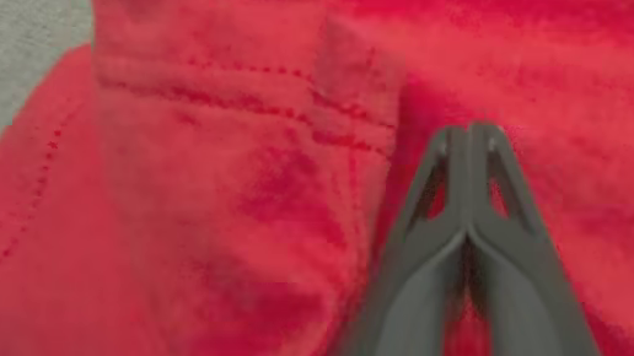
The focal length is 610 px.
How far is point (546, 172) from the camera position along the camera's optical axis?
121mm

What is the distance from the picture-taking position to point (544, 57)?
13.3 centimetres

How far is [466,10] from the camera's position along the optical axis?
0.141m

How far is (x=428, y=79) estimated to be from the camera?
0.133 m

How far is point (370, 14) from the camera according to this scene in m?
0.146

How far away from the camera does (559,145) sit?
4.83 inches

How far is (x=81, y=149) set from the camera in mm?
141

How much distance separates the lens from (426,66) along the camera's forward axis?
13.5 cm

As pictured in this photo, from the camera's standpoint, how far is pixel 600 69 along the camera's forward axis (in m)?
0.128

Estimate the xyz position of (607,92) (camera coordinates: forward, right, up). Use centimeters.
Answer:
(12.6, 6.5, 1.9)
